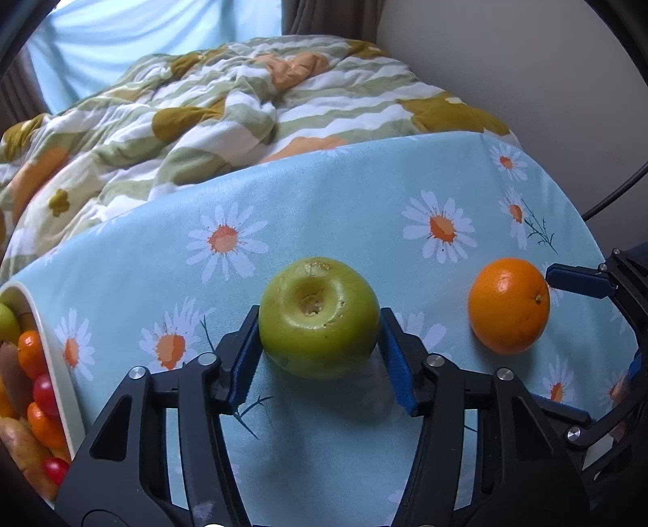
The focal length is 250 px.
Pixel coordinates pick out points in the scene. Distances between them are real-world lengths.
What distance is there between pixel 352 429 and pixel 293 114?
572mm

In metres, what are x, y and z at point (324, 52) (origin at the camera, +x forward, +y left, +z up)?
(0.614, -0.006, 0.618)

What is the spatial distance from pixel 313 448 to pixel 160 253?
14.8 cm

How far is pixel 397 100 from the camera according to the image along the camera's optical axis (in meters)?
0.483

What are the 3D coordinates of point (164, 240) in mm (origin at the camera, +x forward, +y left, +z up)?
(143, 106, 5)

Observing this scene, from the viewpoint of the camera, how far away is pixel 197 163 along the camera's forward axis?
322 millimetres

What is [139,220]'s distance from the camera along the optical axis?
0.487 ft

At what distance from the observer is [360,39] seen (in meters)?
0.905

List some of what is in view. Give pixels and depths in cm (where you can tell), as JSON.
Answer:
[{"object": "green apple", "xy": [319, 316], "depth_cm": 8.7}, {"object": "white bowl", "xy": [60, 372]}, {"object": "daisy tablecloth", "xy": [324, 226], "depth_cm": 15.6}, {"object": "orange", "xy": [509, 304], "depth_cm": 9.8}, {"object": "wall", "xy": [526, 61]}]

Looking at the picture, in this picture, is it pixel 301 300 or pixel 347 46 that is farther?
pixel 347 46

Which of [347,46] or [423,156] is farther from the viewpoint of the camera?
[347,46]

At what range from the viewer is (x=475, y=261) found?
15.3cm

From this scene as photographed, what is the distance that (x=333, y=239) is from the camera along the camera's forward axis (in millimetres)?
153

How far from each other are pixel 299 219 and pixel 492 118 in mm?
498

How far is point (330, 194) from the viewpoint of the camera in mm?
168

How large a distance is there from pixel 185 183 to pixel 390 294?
1.022 ft

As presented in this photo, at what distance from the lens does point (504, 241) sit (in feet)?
0.537

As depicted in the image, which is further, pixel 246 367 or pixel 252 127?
pixel 252 127
